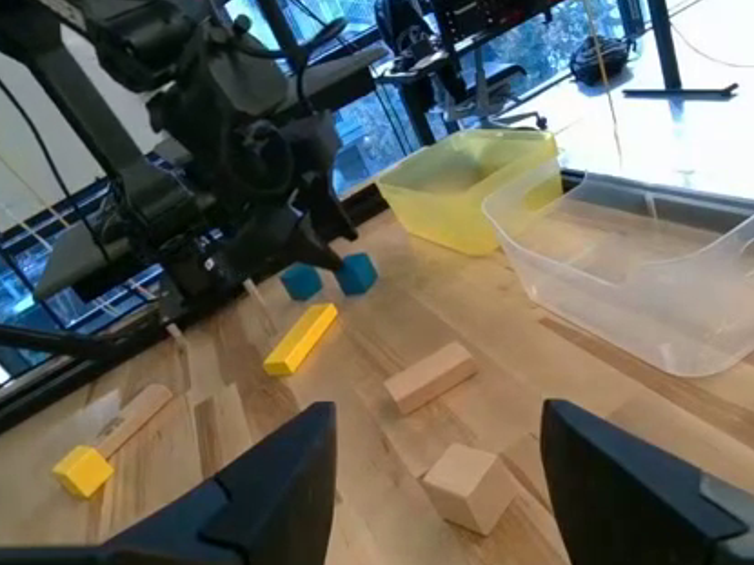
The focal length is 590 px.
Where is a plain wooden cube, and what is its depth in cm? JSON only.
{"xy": [471, 485], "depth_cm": 28.6}
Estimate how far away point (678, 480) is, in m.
0.07
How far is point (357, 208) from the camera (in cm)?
80.3
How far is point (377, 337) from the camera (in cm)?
51.3
